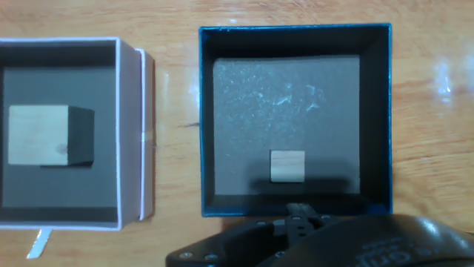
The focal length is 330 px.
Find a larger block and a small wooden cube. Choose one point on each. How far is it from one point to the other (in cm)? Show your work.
Larger block: at (49, 133), depth ≈ 27.7 cm
Small wooden cube: at (286, 166), depth ≈ 29.5 cm
Gap in the image plane ≈ 20.0 cm
Depth gap = 29.5 - 27.7 = 1.8 cm
Total distance = √(gap in the image plane² + depth gap²) = √(20.0² + 1.8²) = 20.1 cm
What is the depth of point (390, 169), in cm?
25.7
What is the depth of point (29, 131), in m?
0.277
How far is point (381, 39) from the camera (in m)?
0.269
